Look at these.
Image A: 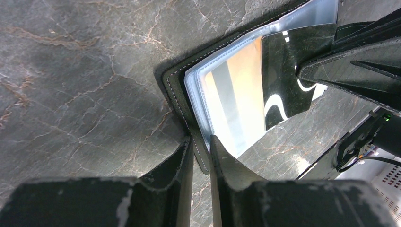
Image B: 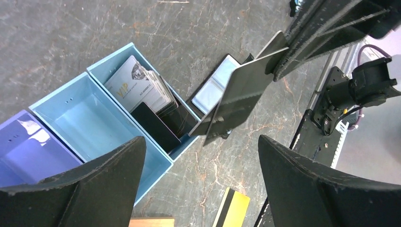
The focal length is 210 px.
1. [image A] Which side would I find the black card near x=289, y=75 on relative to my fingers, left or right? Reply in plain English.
Relative to the gripper, the black card near x=289, y=75 is on the right.
